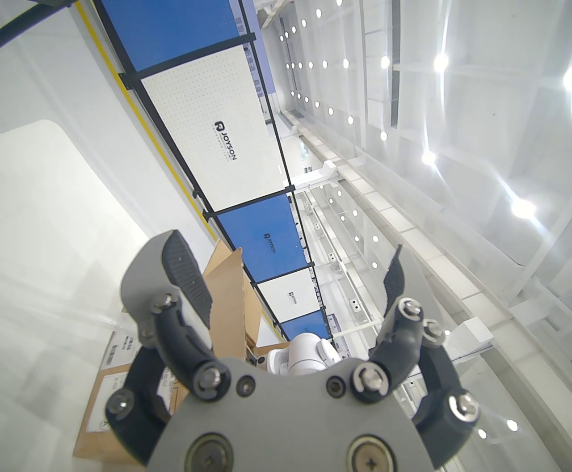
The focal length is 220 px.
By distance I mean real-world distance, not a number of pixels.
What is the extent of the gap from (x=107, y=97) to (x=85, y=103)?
0.967 ft

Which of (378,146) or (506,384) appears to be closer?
(506,384)

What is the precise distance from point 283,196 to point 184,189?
1.164 metres

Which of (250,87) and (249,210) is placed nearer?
(250,87)

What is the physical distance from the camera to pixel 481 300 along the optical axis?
22.980ft

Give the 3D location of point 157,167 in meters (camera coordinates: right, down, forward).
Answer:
(-1.245, -0.633, 1.929)

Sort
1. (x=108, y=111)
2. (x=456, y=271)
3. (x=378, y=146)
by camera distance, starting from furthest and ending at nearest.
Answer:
(x=378, y=146) > (x=456, y=271) > (x=108, y=111)

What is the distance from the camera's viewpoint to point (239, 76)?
75.48 inches

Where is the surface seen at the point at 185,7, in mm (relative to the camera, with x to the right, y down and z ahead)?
(-846, -1813, 1546)

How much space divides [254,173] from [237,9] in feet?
4.672

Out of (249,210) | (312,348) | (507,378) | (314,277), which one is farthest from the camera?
(507,378)

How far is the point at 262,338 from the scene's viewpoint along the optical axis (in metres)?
3.569

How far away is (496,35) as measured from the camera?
189.12 inches

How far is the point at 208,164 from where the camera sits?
234.0 centimetres

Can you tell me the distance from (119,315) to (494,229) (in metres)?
9.916

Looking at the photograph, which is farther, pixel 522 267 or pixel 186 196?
pixel 522 267

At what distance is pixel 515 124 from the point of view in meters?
5.496

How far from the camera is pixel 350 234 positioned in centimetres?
1276.3

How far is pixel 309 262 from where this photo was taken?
359.2cm

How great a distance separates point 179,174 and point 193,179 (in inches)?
5.86

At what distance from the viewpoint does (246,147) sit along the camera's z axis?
90.98 inches

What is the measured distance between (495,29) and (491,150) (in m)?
3.354

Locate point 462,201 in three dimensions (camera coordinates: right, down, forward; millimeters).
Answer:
(6420, -1308, 7811)
